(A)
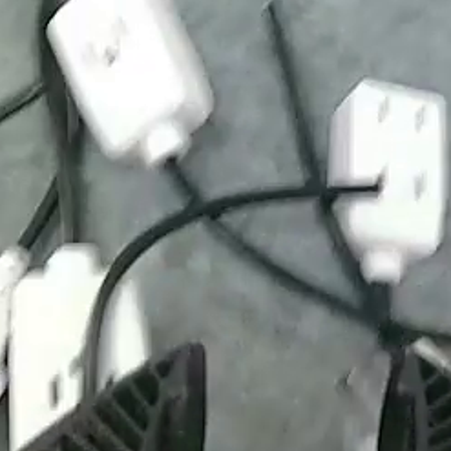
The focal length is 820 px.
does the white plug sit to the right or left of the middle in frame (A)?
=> right
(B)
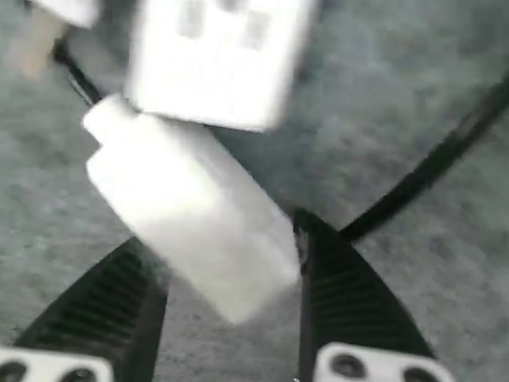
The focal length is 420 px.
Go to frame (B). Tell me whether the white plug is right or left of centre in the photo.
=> left
